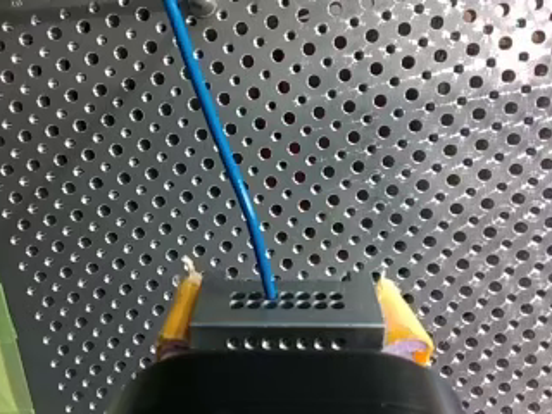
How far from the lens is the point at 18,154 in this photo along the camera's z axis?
366 mm

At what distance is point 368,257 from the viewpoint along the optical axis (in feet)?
1.191

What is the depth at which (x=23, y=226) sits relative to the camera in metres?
0.378

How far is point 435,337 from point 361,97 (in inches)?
7.07

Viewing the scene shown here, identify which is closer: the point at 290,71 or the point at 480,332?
the point at 290,71

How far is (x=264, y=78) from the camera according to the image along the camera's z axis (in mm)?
345

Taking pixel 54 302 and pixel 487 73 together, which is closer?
pixel 487 73

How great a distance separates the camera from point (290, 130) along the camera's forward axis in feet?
1.137

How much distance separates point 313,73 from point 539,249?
19.4 centimetres

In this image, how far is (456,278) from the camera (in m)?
0.363

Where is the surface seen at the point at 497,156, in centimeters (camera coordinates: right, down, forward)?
(14.7, -3.4, 34.5)

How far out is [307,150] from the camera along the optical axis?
0.349 metres

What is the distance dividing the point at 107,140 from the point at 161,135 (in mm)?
37

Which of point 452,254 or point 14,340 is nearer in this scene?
point 452,254

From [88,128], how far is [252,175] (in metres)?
0.115

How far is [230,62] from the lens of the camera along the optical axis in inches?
13.36

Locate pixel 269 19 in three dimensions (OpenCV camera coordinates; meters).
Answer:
(-0.004, -0.119, 0.334)
